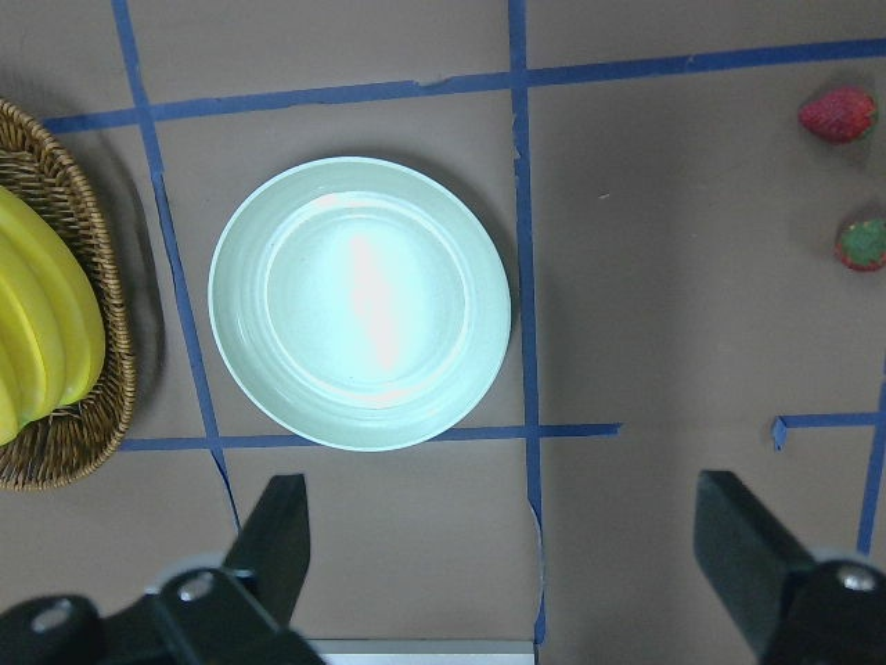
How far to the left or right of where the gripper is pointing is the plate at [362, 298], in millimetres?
left 79
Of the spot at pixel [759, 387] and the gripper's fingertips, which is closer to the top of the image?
the spot at pixel [759, 387]
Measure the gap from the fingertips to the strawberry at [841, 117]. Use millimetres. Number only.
325
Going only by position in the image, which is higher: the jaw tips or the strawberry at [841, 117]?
the strawberry at [841, 117]
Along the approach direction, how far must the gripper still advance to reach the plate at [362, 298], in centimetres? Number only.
27.7
